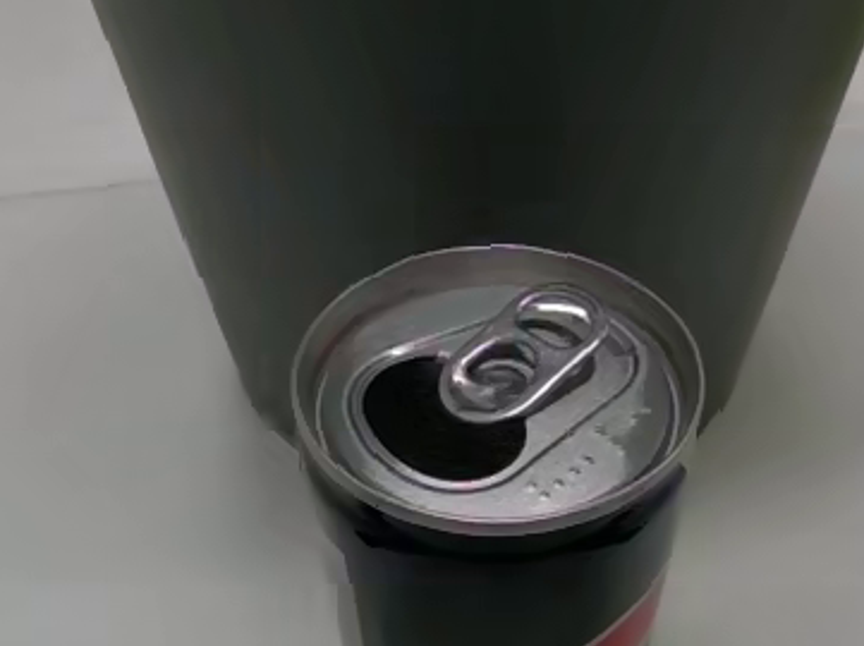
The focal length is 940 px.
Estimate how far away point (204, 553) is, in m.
0.23
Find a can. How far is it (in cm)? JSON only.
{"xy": [499, 486], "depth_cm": 11.1}
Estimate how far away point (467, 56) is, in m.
0.15
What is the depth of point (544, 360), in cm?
12.3
